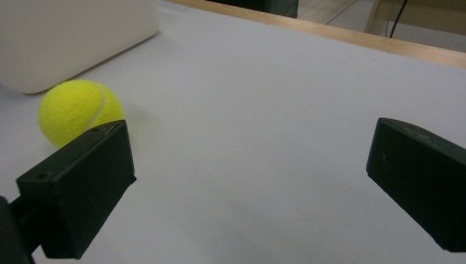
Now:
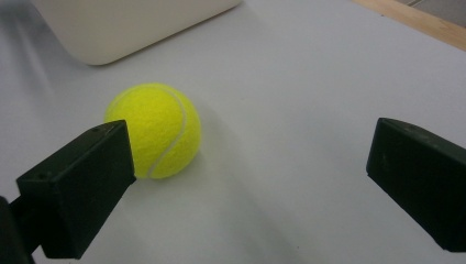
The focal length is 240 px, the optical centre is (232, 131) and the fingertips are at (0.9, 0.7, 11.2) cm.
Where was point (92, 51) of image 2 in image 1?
[30, 78]
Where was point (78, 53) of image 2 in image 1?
[14, 83]
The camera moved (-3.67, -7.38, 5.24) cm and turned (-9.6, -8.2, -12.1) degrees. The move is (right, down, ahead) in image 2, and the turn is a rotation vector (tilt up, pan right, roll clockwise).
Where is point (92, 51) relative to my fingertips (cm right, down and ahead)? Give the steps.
Same point in image 1: (30, 78)
Lens distortion: small
Corrected for the turn = (30, 78) rotated by (9.6, 8.2, 12.1) degrees = (91, 5)
Parallax in y = 5 - 51 = -46 px
Pixels from centre = 5 - 131 = -126 px
Depth = (focal length · move down - pixels from centre · move ahead) / parallax = (240 · (-7.38) - (-126) · 5.24) / (-46) = (-1771.2 - (-660.24)) / (-46) = -1110.96 / (-46) = 24.2 cm
Right of the camera ≈ -14.3 cm
Down from the camera ≈ -8.2 cm
From the fingertips = (right, down, depth) - fingertips = (-14.3, -8.2, 24.2) - (0.9, 0.7, 11.2) = (-15.2, -8.9, 13.0) cm
Between the fingers? no
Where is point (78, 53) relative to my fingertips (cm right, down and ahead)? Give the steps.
Same point in image 1: (14, 83)
Lens distortion: small
Corrected for the turn = (14, 83) rotated by (9.6, 8.2, 12.1) degrees = (77, 7)
Parallax in y = 7 - 53 = -46 px
Pixels from centre = 7 - 131 = -124 px
Depth = (focal length · move down - pixels from centre · move ahead) / parallax = (240 · (-7.38) - (-124) · 5.24) / (-46) = (-1771.2 - (-649.76)) / (-46) = -1121.44 / (-46) = 24.4 cm
Right of the camera ≈ -15.9 cm
Down from the camera ≈ -8.0 cm
From the fingertips = (right, down, depth) - fingertips = (-15.9, -8.0, 24.4) - (0.9, 0.7, 11.2) = (-16.8, -8.7, 13.2) cm
Between the fingers? no
